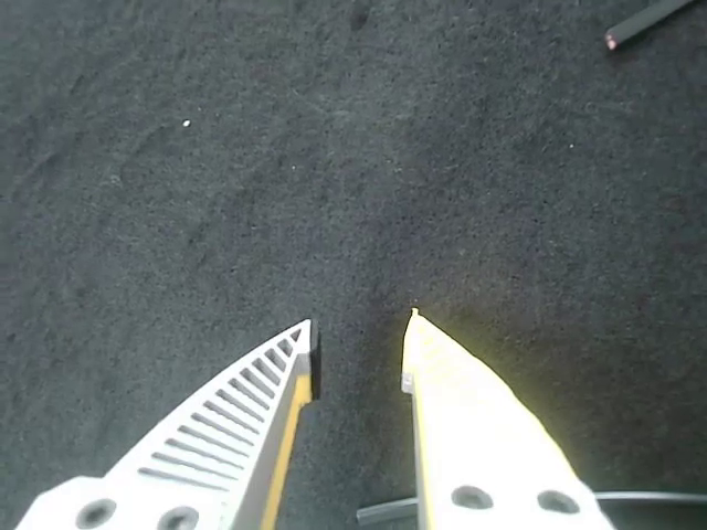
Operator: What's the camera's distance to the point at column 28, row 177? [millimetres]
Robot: Around 171 millimetres
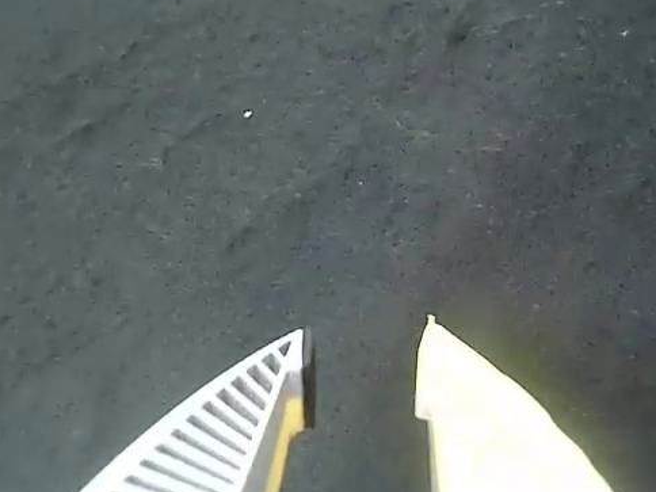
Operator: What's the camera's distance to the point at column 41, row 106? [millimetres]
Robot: Around 187 millimetres
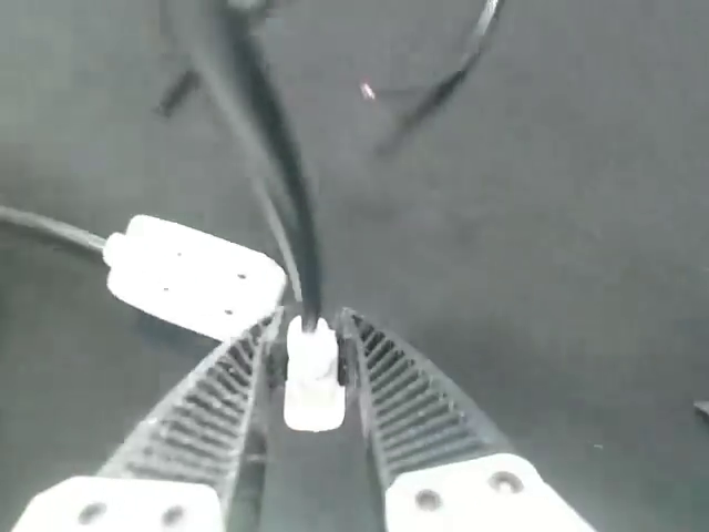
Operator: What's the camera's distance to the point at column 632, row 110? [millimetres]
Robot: Around 195 millimetres
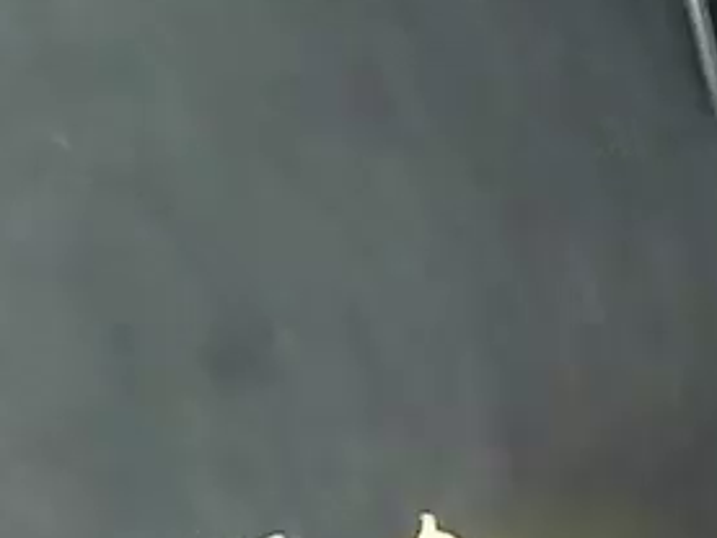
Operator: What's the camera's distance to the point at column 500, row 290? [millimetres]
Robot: Around 173 millimetres
